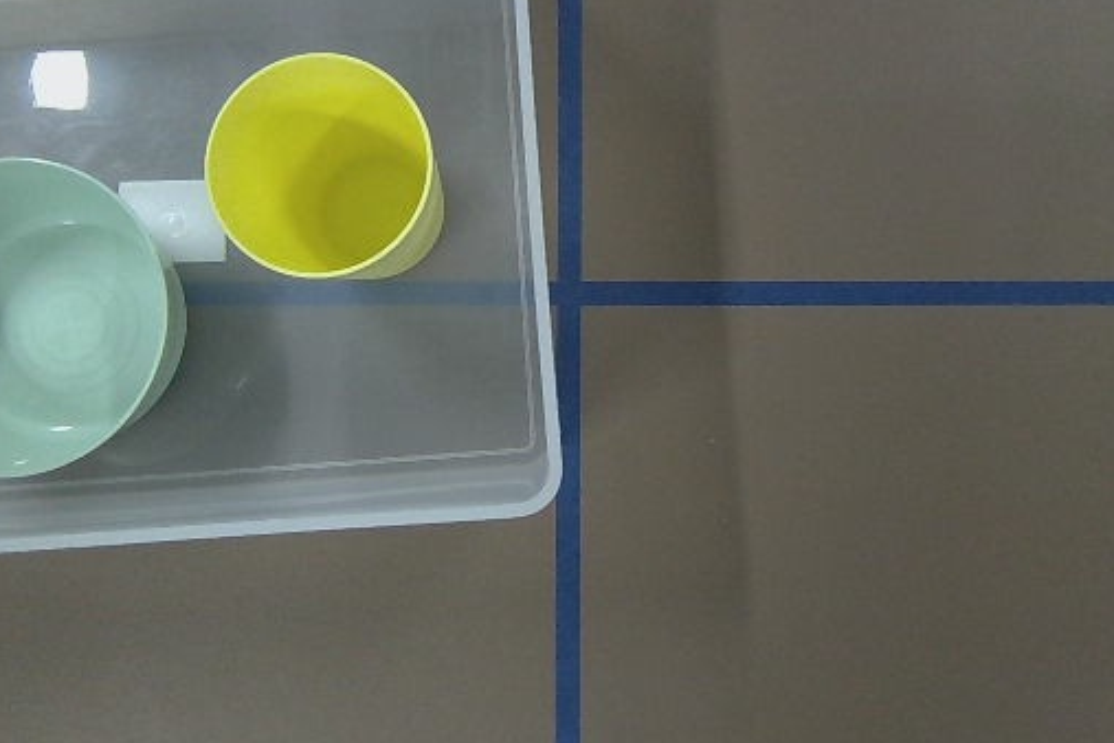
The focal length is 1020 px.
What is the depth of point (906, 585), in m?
0.414
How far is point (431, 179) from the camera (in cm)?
36.0
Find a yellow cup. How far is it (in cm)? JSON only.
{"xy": [319, 168], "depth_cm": 41.7}
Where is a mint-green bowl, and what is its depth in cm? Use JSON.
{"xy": [31, 313], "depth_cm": 42.5}
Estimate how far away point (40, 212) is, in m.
0.417
